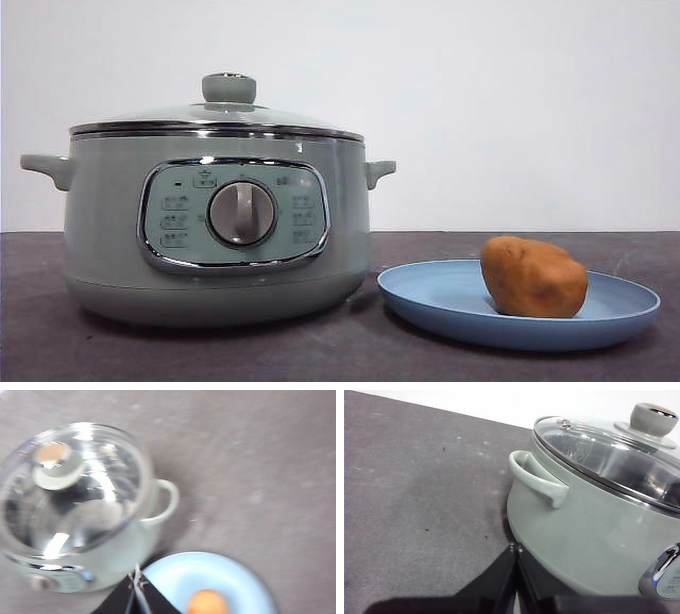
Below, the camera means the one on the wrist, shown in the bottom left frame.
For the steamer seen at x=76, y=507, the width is 23.1 cm.
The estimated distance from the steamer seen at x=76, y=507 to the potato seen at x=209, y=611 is 30.1 cm.
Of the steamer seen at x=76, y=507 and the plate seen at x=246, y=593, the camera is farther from the steamer.
